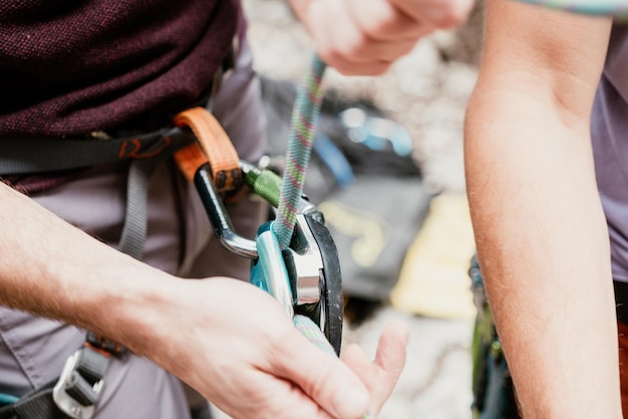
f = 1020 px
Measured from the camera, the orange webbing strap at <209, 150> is 24.8 in away.
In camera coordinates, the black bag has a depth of 49.7 in.
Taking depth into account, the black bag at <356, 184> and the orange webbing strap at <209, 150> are 25.3 in apart.
